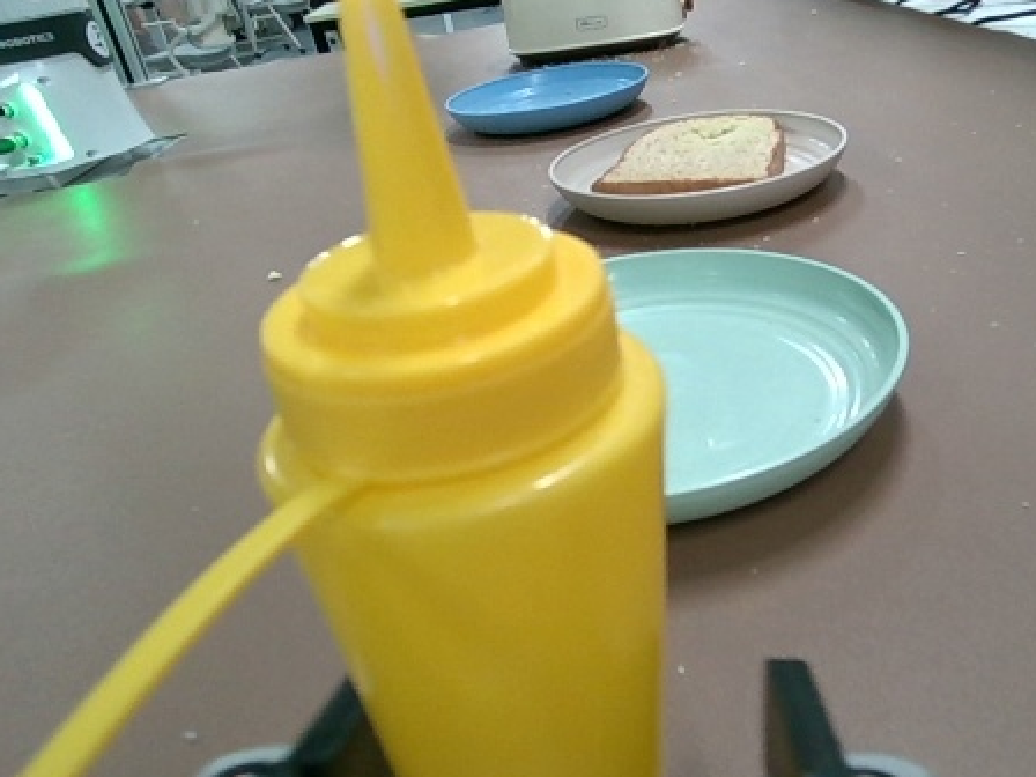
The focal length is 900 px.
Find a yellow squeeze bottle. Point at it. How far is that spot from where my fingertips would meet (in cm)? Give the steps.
Where the fingertips would meet: at (589, 697), depth ≈ 16.4 cm
Yellow squeeze bottle: at (454, 373), depth ≈ 8.7 cm
Forward = object depth − fingertip depth = 8.7 − 16.4 = -7.7 cm
Right of the fingertips ≈ -0.8 cm
Down from the fingertips ≈ -6.0 cm
Total distance = √(forward² + right² + down²) = √((-7.7)² + (-0.8)² + (-6.0)²) = 9.8 cm
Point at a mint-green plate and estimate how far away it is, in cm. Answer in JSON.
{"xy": [785, 354], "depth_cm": 37.2}
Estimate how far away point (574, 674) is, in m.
0.110
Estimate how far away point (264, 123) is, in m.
1.041
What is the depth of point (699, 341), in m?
0.395
